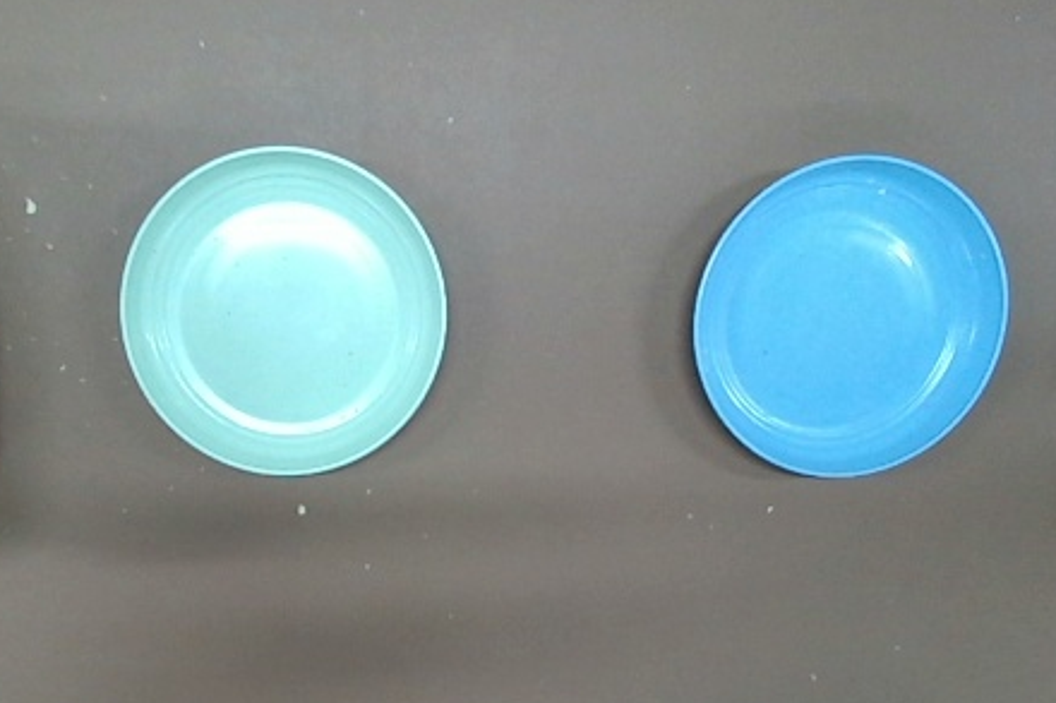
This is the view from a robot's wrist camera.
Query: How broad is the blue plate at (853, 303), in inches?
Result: Just about 7.5 in.
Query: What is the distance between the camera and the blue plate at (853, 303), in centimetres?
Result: It's about 58.3 cm away.
